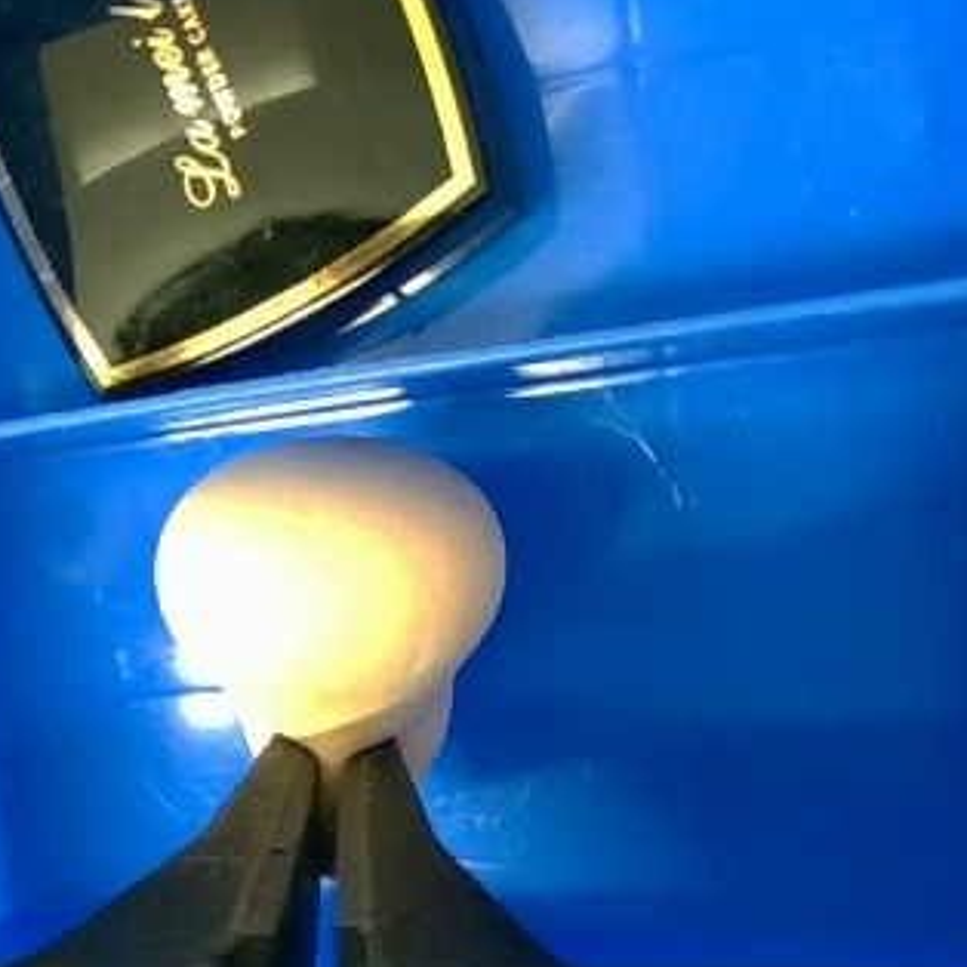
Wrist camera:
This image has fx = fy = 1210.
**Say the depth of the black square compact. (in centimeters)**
Its depth is about 14.8 cm.

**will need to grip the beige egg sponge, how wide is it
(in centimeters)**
Maybe 3.8 cm.

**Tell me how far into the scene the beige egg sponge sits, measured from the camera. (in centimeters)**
Approximately 12.8 cm.

